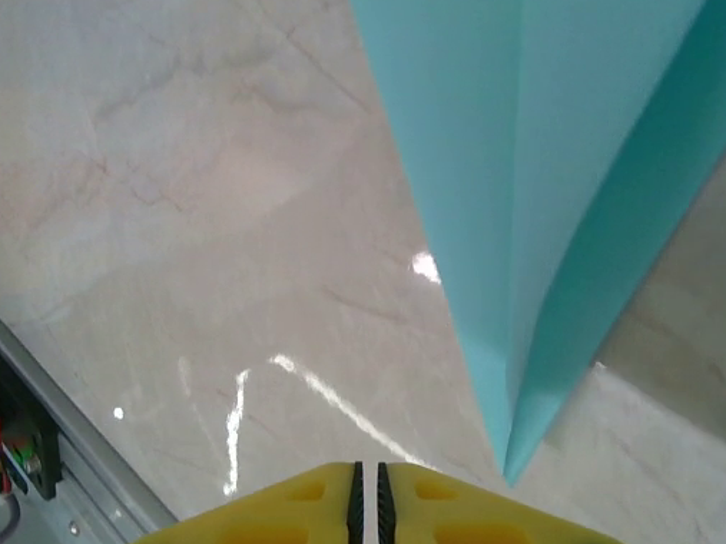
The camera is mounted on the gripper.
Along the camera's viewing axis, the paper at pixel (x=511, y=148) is 10.7 centimeters out.
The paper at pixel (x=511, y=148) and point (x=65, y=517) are 40.2 centimeters apart.
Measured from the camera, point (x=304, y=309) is 16.0 centimeters away.
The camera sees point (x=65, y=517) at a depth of 37.6 centimeters.
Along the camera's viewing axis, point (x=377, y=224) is 13.5 centimeters out.
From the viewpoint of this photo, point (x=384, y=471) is 8.5 centimeters away.
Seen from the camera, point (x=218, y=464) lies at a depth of 21.9 centimeters.
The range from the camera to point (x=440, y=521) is 6.9 centimeters.
